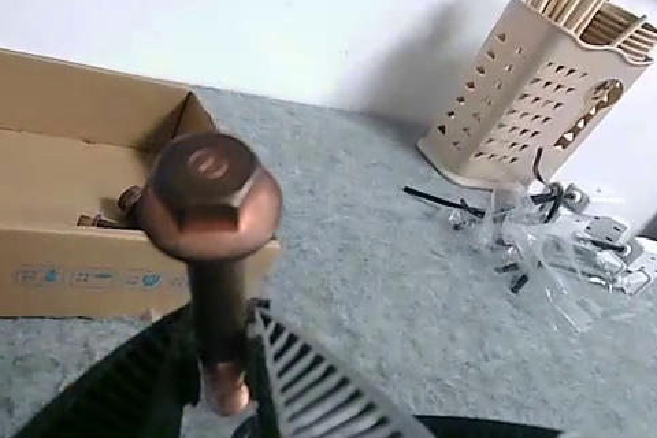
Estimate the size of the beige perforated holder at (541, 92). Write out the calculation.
Real size ≈ 14.8 cm
Opposite edges: (481, 186), (576, 37)
Apparent size = sqrt((576 - 481)^2 + (186 - 37)^2) = 177 px
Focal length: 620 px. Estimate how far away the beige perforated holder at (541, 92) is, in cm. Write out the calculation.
Depth = focal length * real size / apparent size = 620 * 14.8 / 177 = 51.8 cm
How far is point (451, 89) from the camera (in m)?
0.651
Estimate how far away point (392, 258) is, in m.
0.421
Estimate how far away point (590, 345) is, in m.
0.433
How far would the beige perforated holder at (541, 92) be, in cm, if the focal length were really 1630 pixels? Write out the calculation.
Depth = focal length * real size / apparent size = 1630 * 14.8 / 177 = 136.3 cm
